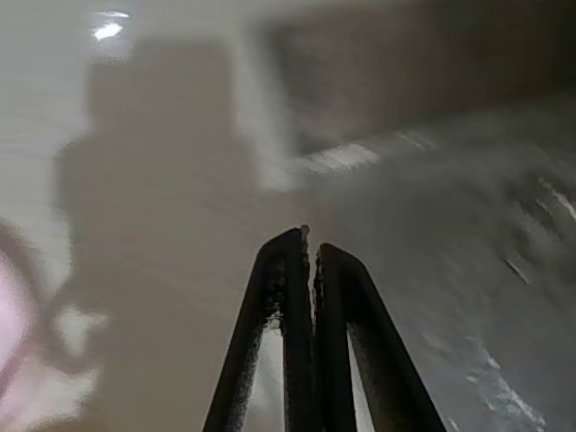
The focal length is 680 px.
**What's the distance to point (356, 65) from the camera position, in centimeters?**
40.3 cm

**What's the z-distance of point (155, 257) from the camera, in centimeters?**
34.4 cm

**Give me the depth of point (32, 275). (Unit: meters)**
0.331 m

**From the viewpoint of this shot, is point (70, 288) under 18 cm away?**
nope

